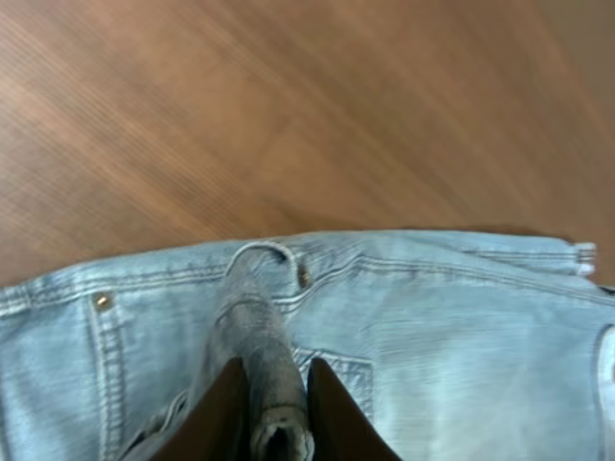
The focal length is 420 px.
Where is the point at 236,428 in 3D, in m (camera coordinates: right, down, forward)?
(-0.011, 0.031, 0.064)

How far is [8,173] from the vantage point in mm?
176

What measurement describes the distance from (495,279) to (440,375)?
0.09m

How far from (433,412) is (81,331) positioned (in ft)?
0.81

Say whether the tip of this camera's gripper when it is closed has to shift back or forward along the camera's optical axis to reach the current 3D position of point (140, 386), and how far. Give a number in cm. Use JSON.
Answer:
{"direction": "forward", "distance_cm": 10.5}

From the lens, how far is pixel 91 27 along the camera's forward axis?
0.650 feet

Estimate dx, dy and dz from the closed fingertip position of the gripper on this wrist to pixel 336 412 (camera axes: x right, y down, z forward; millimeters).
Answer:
(11, -6, -31)

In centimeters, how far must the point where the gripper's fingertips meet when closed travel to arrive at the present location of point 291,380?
1.7

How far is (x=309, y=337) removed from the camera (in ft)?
0.84

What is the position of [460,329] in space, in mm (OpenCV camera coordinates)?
(116, 75, 322)

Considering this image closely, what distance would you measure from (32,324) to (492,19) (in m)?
0.41

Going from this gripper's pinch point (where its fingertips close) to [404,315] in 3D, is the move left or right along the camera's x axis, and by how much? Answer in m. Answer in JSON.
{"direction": "right", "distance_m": 0.074}

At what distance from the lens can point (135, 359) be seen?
0.20m

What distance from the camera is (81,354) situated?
0.19 meters

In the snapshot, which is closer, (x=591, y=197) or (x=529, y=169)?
(x=529, y=169)

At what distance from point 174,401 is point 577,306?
362 mm

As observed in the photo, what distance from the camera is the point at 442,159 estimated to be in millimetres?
328

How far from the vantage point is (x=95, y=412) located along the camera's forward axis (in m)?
0.19

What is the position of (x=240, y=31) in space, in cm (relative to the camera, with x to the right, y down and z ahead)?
(-4.0, -11.7, 24.1)

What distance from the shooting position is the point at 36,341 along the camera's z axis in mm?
178

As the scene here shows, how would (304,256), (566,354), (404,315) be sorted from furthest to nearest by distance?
1. (566,354)
2. (404,315)
3. (304,256)

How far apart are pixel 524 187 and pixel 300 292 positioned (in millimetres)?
252

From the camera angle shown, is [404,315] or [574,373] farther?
[574,373]

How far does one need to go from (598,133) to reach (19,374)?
0.55 meters

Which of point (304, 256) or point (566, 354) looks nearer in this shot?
point (304, 256)

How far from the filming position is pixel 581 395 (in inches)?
15.83

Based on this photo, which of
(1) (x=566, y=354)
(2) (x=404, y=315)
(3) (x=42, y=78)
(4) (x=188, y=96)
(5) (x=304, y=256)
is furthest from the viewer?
(1) (x=566, y=354)
